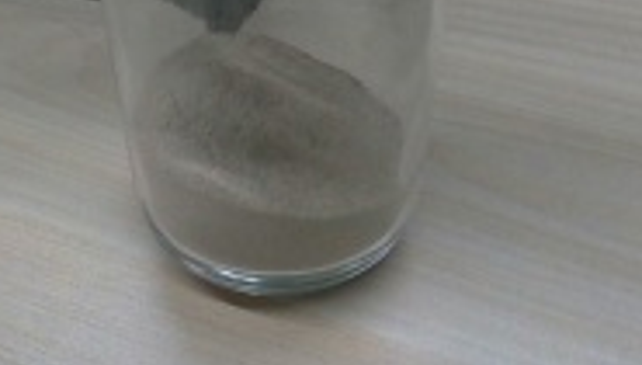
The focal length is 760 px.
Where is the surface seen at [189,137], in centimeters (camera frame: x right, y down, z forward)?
(-2.7, -0.9, 15.3)

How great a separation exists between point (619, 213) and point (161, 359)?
0.414 ft

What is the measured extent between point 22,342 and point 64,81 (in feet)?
0.337

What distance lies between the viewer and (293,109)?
14.5 cm

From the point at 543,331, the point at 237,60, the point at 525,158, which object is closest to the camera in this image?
the point at 237,60

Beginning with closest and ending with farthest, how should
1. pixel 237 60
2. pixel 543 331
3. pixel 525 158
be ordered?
1. pixel 237 60
2. pixel 543 331
3. pixel 525 158

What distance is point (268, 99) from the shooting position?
143 mm

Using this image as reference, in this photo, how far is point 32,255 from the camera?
0.607 feet

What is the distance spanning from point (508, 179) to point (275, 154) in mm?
89

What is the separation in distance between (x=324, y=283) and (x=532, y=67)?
0.410 feet

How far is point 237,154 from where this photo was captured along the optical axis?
15.1 centimetres

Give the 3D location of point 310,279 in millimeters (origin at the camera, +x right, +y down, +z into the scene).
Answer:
(-3, 22, 171)

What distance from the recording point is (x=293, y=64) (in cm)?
13.9

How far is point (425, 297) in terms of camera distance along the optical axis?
181mm

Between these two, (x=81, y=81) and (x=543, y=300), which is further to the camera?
(x=81, y=81)

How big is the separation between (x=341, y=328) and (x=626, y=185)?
9.6 cm

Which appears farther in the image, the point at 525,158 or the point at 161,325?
the point at 525,158

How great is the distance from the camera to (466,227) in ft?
0.654

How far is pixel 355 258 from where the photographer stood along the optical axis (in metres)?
0.173

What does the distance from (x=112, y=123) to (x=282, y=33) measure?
0.108 metres

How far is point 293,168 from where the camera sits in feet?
0.503

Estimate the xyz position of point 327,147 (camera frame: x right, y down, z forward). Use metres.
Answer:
(0.001, -0.007, 0.152)

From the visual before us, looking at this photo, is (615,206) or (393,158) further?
(615,206)
